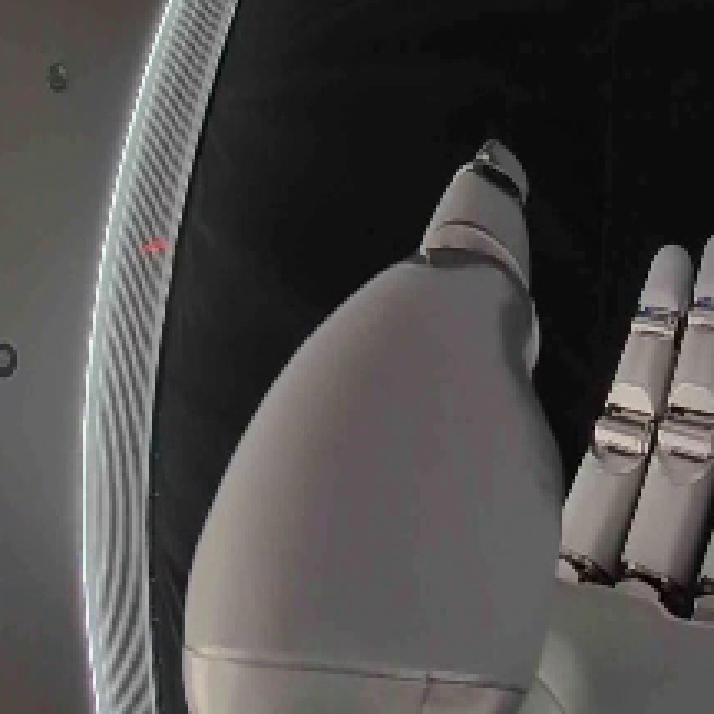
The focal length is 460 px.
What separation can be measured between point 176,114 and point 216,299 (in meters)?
0.465

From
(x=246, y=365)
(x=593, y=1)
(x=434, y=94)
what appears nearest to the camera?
(x=593, y=1)

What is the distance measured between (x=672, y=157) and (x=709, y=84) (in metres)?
0.087

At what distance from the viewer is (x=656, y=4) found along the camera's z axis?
1.290 ft

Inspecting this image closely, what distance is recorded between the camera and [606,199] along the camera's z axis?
42.6 centimetres

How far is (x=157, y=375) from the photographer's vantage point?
114.0cm

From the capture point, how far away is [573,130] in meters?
0.460

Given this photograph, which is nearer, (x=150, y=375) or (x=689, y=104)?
(x=689, y=104)

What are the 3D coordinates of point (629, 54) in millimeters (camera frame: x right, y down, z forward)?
(303, -294, 415)

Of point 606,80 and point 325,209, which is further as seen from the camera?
point 325,209

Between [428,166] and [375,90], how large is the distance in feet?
0.600

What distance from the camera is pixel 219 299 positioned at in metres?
0.947

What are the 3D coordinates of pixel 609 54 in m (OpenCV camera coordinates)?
(0.285, -0.299, 0.433)

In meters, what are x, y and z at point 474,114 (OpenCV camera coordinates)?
(0.146, -0.263, 0.561)

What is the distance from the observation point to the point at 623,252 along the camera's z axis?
1.340ft

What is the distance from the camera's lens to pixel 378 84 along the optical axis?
0.696 m

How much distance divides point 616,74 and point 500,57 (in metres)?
0.170

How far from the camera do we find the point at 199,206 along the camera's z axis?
107.4cm

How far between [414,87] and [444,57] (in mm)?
59

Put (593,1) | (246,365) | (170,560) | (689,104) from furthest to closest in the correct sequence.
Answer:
(170,560) → (246,365) → (593,1) → (689,104)

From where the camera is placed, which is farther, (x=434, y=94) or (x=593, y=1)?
(x=434, y=94)

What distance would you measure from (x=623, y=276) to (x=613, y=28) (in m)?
0.266

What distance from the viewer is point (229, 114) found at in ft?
3.421
